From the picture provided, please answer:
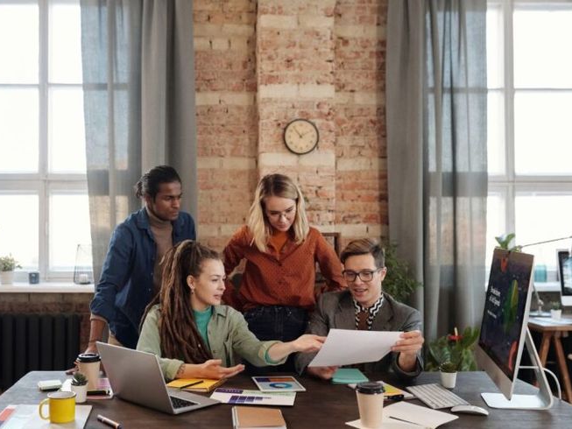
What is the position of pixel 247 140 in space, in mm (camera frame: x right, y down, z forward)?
(-272, -523, 4662)

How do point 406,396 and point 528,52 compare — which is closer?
point 406,396

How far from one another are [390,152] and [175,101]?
4.93 ft

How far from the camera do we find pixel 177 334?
234 centimetres

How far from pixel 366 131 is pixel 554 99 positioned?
1557 mm

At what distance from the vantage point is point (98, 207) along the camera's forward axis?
4.40 m

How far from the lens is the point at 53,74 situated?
4.82m

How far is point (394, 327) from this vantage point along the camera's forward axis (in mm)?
2487

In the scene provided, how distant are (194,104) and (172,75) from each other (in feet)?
0.84

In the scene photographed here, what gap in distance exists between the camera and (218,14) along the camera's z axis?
4662 millimetres

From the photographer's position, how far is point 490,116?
4972 mm

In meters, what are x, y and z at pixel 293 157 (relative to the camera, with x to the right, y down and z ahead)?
(0.05, -0.38, 4.37)

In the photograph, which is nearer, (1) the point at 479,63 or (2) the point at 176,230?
(2) the point at 176,230

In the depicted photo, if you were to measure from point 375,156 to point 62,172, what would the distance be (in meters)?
2.26

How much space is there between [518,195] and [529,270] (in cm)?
337

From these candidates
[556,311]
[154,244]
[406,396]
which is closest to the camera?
[406,396]

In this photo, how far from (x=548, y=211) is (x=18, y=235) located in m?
3.97

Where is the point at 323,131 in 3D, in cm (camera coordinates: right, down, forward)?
(25, -55, 439)

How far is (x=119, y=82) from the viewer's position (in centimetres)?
444

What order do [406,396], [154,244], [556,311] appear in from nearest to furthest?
[406,396] < [154,244] < [556,311]

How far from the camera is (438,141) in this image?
451cm

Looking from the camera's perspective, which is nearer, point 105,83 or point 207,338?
point 207,338

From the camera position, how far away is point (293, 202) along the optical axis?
2941 millimetres
